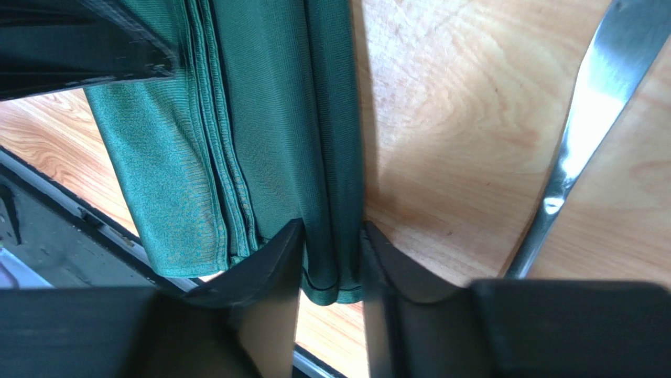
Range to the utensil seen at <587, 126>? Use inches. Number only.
3.9
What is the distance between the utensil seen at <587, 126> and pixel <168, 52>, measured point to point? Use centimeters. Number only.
15.7
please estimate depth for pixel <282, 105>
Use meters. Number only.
0.127
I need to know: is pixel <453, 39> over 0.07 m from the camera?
Yes.
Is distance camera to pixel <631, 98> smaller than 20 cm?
Yes.
